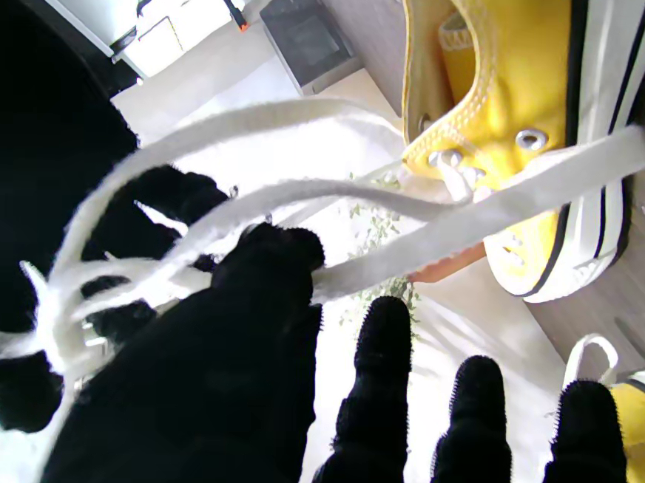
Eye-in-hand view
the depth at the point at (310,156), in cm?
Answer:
About 66.0 cm from the camera.
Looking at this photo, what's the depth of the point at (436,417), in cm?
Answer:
Maybe 44.0 cm.
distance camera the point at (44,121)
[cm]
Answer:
The camera is 13.7 cm from the point at (44,121).
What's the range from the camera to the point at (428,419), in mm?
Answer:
I'd say 443 mm.
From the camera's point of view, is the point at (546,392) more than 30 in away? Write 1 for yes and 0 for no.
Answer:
0
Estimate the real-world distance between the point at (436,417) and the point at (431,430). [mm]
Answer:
Somewhere around 15 mm.
